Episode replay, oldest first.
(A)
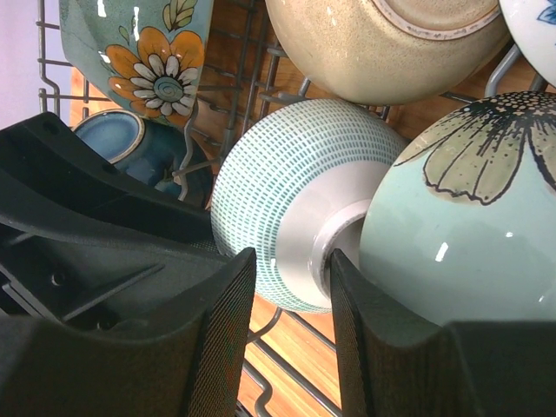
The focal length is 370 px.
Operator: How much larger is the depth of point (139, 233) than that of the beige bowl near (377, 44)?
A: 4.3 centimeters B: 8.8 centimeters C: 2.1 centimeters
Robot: A: 4.3 centimeters
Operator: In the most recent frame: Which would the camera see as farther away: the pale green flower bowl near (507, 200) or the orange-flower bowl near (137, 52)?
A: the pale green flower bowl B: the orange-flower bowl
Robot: B: the orange-flower bowl
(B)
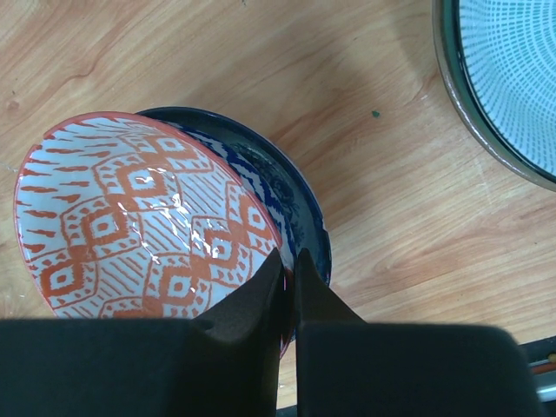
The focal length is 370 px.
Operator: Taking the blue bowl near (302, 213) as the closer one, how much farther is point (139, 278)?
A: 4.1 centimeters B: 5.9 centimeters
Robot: A: 4.1 centimeters
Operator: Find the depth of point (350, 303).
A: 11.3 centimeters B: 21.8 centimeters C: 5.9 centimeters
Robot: B: 21.8 centimeters
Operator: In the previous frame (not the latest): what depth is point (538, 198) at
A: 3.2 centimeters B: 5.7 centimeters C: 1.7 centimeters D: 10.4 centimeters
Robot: D: 10.4 centimeters
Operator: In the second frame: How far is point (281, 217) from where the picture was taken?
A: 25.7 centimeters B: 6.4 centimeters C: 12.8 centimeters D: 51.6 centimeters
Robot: C: 12.8 centimeters
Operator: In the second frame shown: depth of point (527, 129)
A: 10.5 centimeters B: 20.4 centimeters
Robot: A: 10.5 centimeters
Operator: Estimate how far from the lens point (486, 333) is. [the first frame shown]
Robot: 3.2 centimeters
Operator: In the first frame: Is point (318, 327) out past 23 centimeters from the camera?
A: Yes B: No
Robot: A: Yes
